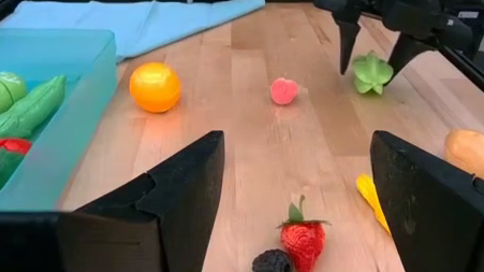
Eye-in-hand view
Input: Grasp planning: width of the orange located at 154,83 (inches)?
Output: Maybe 2.1 inches.
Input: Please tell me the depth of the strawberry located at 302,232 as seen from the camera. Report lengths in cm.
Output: About 24.4 centimetres.
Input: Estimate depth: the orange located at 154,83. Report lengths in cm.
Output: 37.0 centimetres, roughly.
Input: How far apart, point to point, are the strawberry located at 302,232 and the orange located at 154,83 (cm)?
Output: Looks like 22.0 centimetres.
